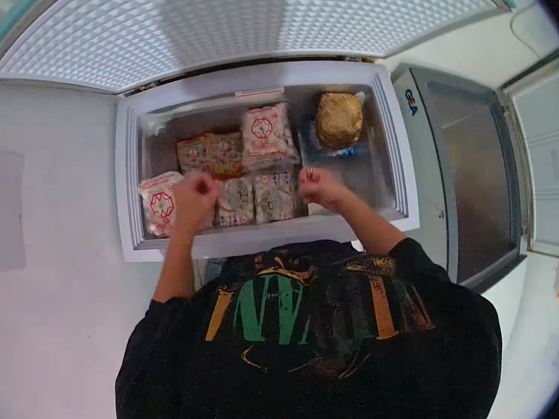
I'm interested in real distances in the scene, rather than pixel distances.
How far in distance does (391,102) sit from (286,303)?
64.6 cm

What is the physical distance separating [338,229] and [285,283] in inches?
13.74

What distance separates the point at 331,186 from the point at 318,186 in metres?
0.024

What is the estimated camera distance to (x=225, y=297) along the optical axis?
0.800 feet

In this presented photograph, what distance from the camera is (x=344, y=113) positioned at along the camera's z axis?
0.650 metres

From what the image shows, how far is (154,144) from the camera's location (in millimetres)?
937

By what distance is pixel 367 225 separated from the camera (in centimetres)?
37.5

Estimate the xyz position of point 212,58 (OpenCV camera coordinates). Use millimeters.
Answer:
(-162, -395, 478)

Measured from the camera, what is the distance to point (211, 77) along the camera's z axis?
1.913 feet

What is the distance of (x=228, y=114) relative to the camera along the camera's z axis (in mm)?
871

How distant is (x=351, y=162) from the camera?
1003 mm

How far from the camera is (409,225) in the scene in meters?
0.591

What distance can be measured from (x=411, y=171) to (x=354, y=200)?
1.080 feet

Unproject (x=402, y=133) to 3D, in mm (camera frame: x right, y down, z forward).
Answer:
(367, -218, 573)

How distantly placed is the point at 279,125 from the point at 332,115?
180 millimetres

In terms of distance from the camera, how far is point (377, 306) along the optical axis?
19.5 centimetres

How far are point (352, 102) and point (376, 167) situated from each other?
0.736ft

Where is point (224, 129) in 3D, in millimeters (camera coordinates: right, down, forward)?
(-224, -335, 888)
